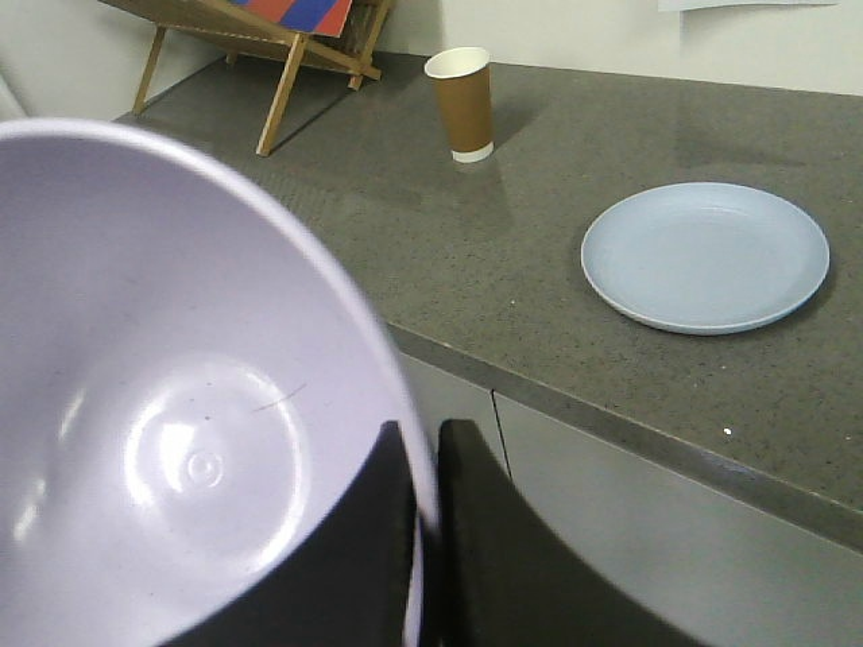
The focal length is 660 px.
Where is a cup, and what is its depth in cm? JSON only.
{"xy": [460, 70], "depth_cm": 91.4}
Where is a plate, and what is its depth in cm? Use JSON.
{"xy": [693, 256], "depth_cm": 68.5}
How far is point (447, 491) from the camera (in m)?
0.094
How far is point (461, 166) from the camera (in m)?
0.932
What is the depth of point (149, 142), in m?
0.118
